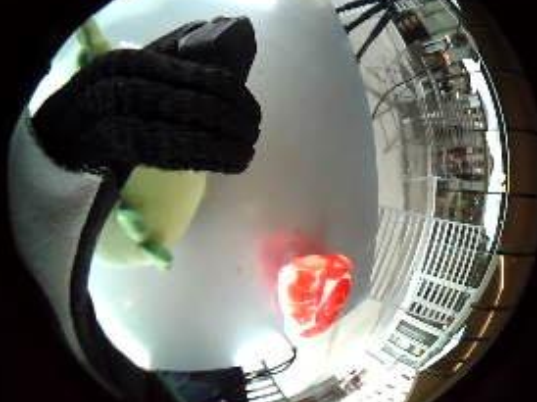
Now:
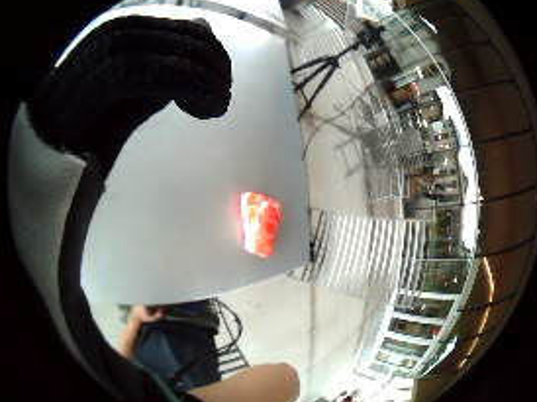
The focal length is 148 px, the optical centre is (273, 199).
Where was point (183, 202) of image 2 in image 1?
[151, 281]
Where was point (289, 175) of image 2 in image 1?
[362, 177]
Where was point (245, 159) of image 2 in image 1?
[284, 153]
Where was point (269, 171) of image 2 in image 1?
[333, 175]
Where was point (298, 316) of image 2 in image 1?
hidden
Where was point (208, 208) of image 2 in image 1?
[207, 285]
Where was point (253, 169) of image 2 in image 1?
[302, 175]
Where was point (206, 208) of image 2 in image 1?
[202, 286]
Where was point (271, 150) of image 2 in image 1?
[334, 126]
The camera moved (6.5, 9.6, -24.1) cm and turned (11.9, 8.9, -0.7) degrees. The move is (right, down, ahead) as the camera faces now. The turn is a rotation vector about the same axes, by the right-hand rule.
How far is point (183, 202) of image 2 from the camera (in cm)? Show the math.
Same point in image 1: (151, 281)
Lens distortion: too large to triangulate
Depth ≈ 31.2 cm
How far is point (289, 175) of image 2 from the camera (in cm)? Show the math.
Same point in image 1: (362, 177)
Lens distortion: too large to triangulate
Depth ≈ 50.0 cm
